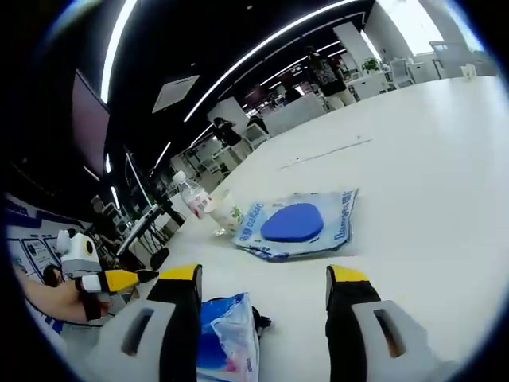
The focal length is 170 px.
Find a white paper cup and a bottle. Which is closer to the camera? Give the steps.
White paper cup: at (221, 208), depth ≈ 31.1 cm
Bottle: at (196, 198), depth ≈ 35.3 cm
Comparison: 31.1 < 35.3
Closer: white paper cup
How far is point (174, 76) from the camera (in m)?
2.192
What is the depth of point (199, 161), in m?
4.824
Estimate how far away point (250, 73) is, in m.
4.295
